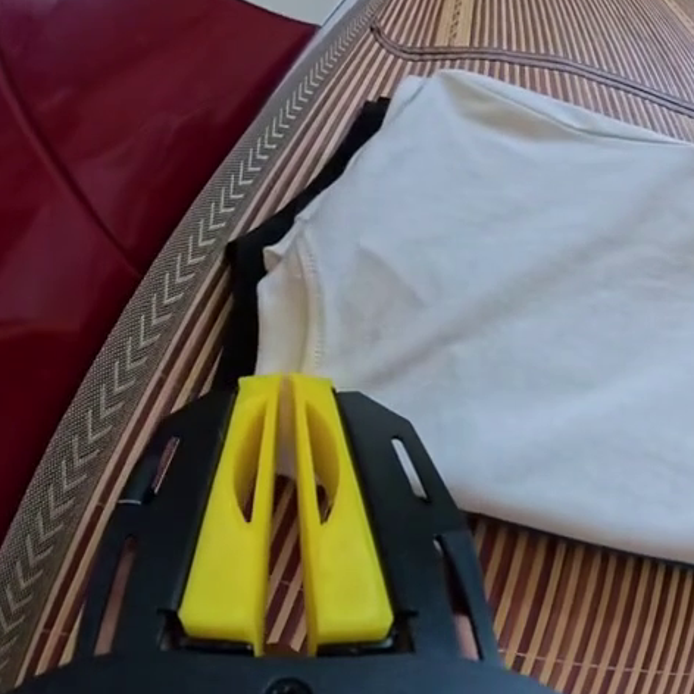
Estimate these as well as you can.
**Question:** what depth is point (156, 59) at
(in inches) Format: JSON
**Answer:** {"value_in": 7.6}

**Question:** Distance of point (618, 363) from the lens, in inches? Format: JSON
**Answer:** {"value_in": 7.3}

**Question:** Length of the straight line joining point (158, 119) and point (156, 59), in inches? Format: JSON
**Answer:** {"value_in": 1.6}

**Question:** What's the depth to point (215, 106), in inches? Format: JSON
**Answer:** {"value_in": 9.4}

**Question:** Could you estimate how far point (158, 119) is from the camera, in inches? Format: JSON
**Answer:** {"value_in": 7.9}

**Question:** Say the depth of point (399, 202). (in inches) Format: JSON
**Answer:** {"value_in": 9.3}

